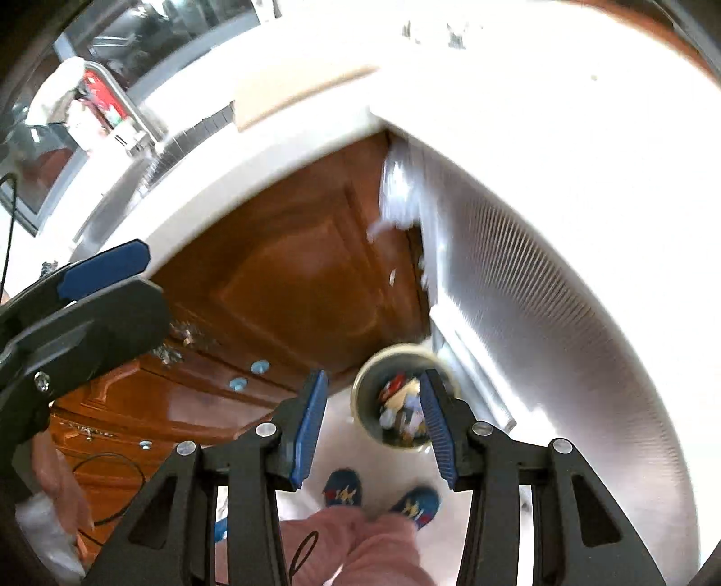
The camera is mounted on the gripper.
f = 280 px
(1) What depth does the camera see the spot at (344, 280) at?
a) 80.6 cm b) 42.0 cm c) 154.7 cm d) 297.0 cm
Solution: b
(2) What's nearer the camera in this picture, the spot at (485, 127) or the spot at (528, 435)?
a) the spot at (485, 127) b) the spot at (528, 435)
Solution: a
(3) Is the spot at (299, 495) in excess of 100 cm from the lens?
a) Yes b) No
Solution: b
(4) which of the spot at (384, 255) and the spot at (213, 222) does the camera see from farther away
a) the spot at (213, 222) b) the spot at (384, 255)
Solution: b
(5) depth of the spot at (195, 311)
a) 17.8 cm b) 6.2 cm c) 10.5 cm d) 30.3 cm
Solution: d
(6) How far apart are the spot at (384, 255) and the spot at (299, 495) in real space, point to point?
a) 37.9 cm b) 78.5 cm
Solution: b
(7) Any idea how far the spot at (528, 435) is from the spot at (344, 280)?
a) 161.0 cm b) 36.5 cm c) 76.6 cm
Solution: b
